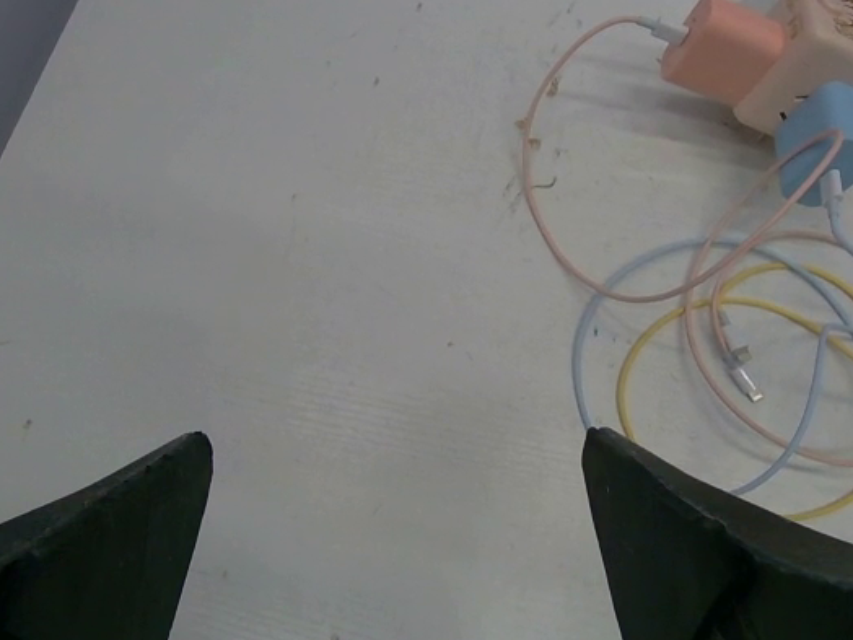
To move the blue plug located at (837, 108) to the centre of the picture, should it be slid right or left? Left.
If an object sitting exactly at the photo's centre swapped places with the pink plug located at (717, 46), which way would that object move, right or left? Right.
